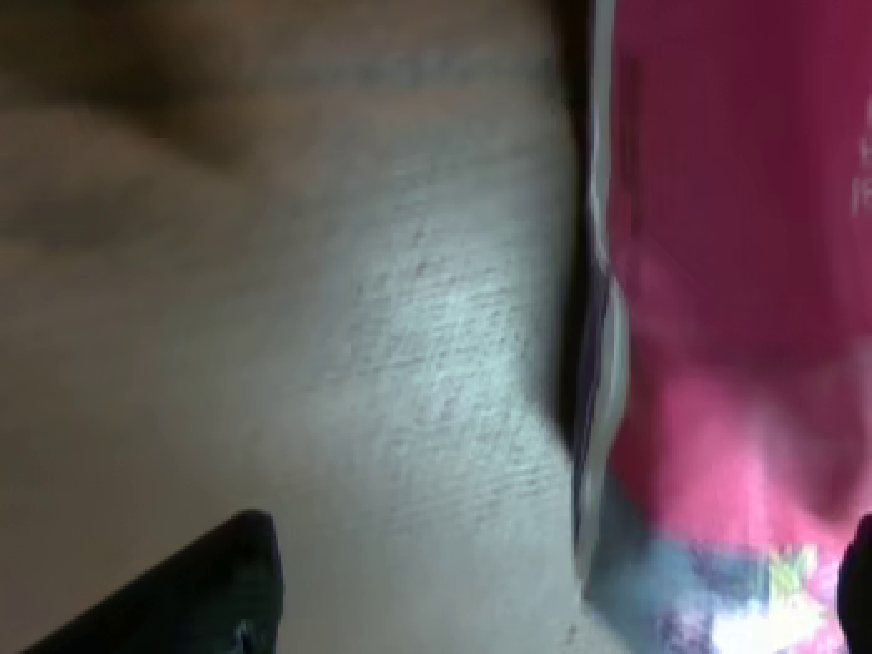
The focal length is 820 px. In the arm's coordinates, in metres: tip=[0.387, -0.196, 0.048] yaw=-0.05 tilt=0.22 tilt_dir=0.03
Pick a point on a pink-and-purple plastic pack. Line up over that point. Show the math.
Pink-and-purple plastic pack: pixel (865, 334)
Going straight down, the gripper lands at: (485, 328)
Error right in the picture ≈ 0.038 m
Error up in the picture ≈ 0.025 m
Picture right, in the arm's axes = (cos(yaw), sin(yaw)) = (cos(-0.05), sin(-0.05)) = (0.999, -0.050)
Picture up, in the arm's axes = (-sin(yaw), cos(yaw)) = (0.050, 0.999)
Move = error right × picture right + error up × picture up = 0.038 × (0.999, -0.050) + 0.025 × (0.050, 0.999) = (0.039, 0.023) m
Goal = tip + move = (0.387, -0.196) + (0.039, 0.023) = (0.426, -0.173) m
Distance to move = √(0.039² + 0.023²) = 0.045 m
Lined up before the move (within 0.02 m)? 0.045 ≥ 0.02, so no
